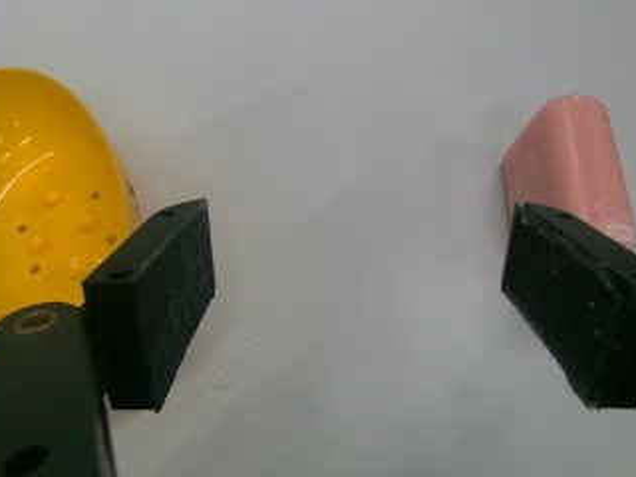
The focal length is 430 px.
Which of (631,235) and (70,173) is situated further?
(70,173)

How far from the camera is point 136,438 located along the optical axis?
178mm

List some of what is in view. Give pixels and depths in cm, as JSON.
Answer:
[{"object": "bowl", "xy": [8, 199], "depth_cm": 18.6}, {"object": "block", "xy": [573, 163], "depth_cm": 17.3}]

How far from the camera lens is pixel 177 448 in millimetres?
177

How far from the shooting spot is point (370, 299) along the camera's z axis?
0.20 m

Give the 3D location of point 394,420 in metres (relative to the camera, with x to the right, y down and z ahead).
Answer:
(0.033, 0.078, 0.183)

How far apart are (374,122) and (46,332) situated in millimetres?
205

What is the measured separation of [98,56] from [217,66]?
2.70 inches

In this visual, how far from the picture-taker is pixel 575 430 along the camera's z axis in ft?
0.60

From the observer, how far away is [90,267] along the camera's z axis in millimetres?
182

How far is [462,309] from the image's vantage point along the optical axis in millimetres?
202

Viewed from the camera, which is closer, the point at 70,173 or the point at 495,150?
the point at 70,173

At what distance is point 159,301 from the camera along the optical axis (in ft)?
0.26

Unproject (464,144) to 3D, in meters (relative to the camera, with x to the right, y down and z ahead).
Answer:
(0.082, -0.053, 0.238)

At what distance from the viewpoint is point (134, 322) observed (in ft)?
0.24

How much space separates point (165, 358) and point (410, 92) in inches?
8.54

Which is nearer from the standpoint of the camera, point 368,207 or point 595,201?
point 595,201

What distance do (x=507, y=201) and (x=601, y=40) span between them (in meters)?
0.15
